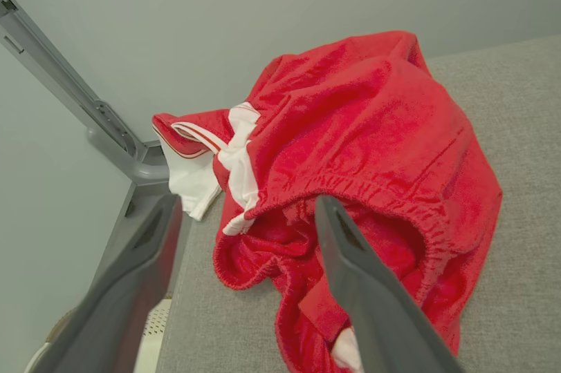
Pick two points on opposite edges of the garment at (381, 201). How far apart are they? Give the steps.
True span ≈ 18.2 cm
Edge pixels: (225, 285), (481, 148)
Span in pixels = sqrt((481 - 225)^2 + (285 - 148)^2) = 290 px
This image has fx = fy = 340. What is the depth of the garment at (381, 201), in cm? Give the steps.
Distance = focal length * true span / span in pixels = 340 * 18.2 / 290 = 21.3 cm
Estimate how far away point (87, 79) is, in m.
0.77
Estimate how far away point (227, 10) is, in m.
0.59
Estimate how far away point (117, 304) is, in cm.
6.8
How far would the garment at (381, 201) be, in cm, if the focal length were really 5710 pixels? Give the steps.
Distance = focal length * true span / span in pixels = 5710 * 18.2 / 290 = 358.4 cm
